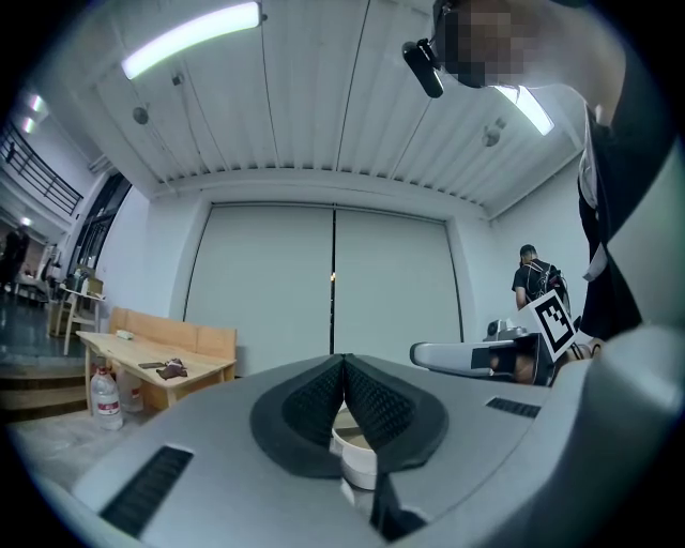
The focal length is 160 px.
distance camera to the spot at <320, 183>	180 centimeters.
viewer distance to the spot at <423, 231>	214 centimeters.
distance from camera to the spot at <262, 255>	174 centimeters.
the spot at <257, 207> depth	192 centimeters.
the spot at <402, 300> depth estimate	180 centimeters.
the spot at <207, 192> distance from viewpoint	168 centimeters.
